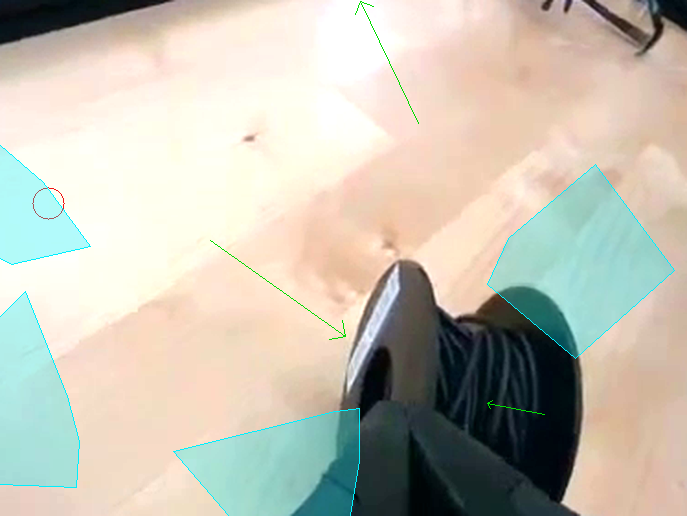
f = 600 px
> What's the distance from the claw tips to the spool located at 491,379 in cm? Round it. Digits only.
4
